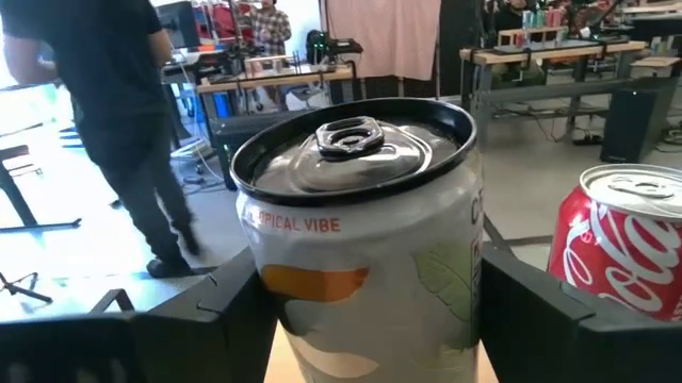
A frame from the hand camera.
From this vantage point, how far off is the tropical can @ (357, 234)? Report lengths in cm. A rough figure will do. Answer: Approx. 6 centimetres
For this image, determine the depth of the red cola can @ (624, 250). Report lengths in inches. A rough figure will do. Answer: Approx. 6 inches
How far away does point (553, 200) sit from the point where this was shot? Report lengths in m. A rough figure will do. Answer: Approx. 2.36 metres
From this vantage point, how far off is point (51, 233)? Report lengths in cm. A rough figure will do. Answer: Approx. 251 centimetres
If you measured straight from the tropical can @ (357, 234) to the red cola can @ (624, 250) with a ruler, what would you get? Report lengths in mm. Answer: Approx. 140 millimetres
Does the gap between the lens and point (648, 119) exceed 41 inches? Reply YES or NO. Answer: YES
